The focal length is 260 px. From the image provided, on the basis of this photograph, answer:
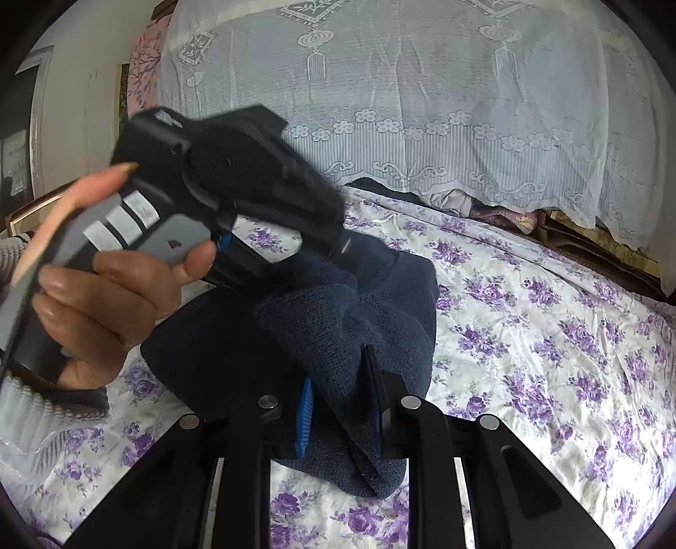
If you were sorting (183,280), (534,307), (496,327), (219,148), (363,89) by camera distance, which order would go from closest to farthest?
(219,148) → (183,280) → (496,327) → (534,307) → (363,89)

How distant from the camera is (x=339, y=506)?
11.5cm

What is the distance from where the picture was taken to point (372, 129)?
1.706 feet

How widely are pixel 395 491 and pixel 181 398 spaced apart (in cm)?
16.4

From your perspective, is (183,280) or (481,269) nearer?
(183,280)

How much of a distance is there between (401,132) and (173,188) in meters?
0.551

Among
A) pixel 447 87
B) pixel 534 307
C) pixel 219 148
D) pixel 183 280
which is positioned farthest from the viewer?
pixel 447 87

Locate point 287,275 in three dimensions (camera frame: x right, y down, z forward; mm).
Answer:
(-37, -8, 177)

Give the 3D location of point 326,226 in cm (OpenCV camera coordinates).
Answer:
(-0.7, -3.3, 13.9)

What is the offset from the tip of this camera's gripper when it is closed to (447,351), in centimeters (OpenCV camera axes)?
(10.5, 2.8, 10.8)

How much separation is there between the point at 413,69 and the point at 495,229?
15.57 inches

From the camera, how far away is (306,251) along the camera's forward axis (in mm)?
160

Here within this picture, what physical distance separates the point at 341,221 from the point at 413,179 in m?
0.478

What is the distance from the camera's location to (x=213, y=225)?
123mm

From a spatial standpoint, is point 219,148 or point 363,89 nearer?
point 219,148

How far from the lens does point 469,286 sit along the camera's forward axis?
0.328 metres

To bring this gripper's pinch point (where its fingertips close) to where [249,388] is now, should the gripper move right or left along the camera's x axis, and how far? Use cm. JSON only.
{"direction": "left", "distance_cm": 6.7}

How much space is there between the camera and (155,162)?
0.086m

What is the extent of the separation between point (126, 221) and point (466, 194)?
58.5 centimetres

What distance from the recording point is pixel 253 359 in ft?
0.621

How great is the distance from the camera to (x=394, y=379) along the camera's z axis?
0.091 meters

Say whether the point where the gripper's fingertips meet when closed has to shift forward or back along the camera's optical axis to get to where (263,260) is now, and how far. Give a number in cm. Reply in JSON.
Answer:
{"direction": "forward", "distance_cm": 6.2}

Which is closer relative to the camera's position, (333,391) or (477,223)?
(333,391)

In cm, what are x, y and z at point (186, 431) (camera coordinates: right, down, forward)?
(-4.5, 4.2, 5.7)

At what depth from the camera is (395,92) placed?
456mm

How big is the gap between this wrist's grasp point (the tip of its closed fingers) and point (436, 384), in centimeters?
11.7

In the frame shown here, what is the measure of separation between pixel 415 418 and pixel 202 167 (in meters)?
0.134
